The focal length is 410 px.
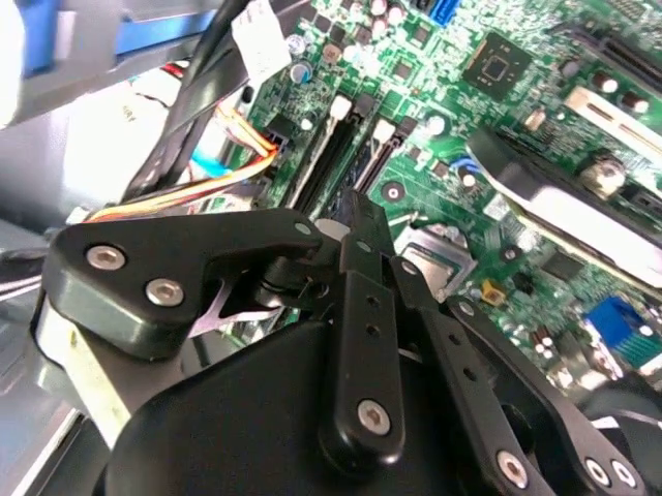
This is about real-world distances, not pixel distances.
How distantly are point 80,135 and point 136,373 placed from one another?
20.1cm

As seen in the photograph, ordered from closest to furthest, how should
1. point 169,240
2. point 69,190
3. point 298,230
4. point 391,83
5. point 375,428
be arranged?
point 375,428
point 169,240
point 298,230
point 391,83
point 69,190

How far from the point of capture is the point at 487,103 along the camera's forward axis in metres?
0.18

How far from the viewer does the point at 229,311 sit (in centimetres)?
10.4

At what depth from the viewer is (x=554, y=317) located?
0.806 feet

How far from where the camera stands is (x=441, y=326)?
97 millimetres

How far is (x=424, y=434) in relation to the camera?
0.242 feet

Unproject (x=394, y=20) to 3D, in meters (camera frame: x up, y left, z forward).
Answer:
(0.090, -0.026, 0.164)

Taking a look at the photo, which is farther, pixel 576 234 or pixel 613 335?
pixel 613 335

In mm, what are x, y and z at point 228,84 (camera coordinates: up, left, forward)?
(47, 29, 118)

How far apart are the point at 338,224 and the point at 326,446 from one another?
90mm

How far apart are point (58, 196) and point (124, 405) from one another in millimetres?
228

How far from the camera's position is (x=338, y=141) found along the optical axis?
18.7cm

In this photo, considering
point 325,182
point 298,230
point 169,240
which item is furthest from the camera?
point 325,182

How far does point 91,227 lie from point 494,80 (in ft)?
0.55

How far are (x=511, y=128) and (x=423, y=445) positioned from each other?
0.16 m

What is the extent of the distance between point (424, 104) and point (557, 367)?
7.58 inches

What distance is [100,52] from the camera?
79 mm

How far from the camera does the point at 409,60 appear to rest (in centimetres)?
17.4

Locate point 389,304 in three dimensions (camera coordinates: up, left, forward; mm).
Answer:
(-14, -14, 96)

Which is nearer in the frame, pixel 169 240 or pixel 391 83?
pixel 169 240

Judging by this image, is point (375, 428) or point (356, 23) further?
point (356, 23)

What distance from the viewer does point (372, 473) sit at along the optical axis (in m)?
0.06
